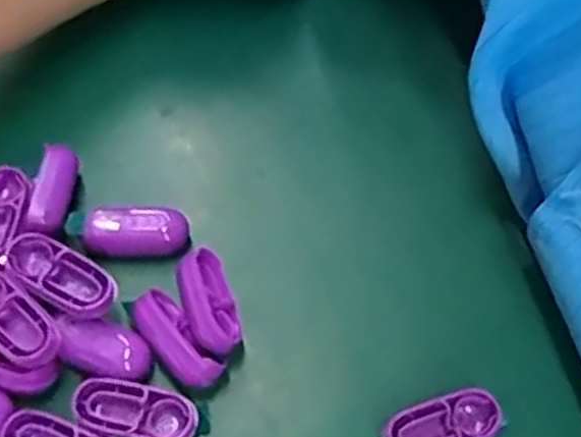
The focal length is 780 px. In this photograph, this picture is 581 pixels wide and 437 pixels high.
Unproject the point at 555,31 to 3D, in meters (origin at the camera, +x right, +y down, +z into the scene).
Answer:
(0.074, -0.052, 0.215)

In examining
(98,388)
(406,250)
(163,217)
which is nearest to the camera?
(98,388)

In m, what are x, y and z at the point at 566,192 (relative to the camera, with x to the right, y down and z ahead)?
(0.079, -0.008, 0.220)

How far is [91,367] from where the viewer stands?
0.227 metres

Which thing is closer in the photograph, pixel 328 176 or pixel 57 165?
pixel 57 165

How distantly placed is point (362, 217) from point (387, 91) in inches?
1.95

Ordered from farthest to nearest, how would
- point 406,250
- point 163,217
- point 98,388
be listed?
point 406,250, point 163,217, point 98,388

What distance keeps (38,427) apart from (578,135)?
17.1 centimetres

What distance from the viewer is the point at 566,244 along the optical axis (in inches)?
8.67

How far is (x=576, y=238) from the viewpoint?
0.218 metres

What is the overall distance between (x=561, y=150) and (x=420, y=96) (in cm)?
8.3

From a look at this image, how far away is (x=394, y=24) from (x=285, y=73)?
4.7cm

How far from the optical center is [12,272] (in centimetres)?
22.9

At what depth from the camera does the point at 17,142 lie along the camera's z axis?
29.4cm

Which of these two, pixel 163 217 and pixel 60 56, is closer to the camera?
pixel 163 217

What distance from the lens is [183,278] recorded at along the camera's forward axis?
23.9 cm

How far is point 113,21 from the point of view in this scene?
0.991ft

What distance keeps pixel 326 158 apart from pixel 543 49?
0.107 meters

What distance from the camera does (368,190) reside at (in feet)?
0.980

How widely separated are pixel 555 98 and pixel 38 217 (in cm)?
16.0

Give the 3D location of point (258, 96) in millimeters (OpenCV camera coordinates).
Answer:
(-12, -49, 312)

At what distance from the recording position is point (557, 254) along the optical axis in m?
0.223
